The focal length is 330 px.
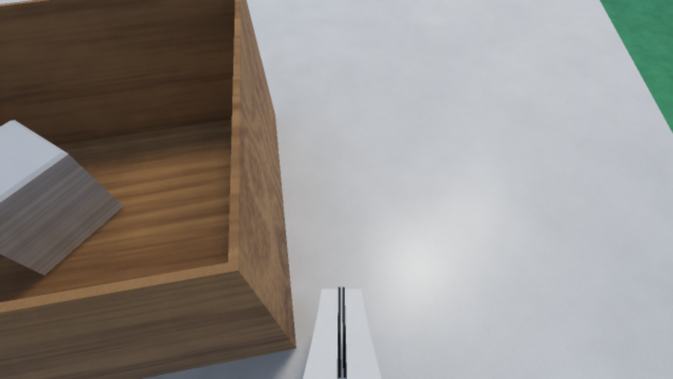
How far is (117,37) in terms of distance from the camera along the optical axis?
0.163 m

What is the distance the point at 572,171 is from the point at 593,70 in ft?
0.349

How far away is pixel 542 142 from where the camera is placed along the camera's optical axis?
0.644 feet

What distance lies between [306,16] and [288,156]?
0.171 m

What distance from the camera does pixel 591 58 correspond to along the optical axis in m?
0.243

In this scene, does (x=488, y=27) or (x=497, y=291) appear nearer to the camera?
(x=497, y=291)

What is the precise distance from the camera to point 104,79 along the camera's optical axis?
17.9 centimetres

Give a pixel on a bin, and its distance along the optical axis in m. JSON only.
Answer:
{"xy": [167, 181], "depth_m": 0.187}

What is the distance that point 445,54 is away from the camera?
254 mm

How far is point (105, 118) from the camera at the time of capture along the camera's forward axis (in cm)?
19.9

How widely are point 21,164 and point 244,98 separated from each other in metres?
0.108

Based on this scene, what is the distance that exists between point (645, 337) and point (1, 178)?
27.1cm

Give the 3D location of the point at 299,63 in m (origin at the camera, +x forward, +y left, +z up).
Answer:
(0.255, 0.029, 0.099)

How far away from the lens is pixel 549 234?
6.33 inches

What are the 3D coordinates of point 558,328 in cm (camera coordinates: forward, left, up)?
(13.5, -9.3, -5.8)

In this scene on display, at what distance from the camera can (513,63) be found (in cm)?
24.3

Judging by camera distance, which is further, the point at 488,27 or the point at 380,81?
the point at 488,27

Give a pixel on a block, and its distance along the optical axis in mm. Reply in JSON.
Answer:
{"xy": [45, 200], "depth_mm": 142}

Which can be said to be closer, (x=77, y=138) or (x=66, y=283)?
(x=66, y=283)
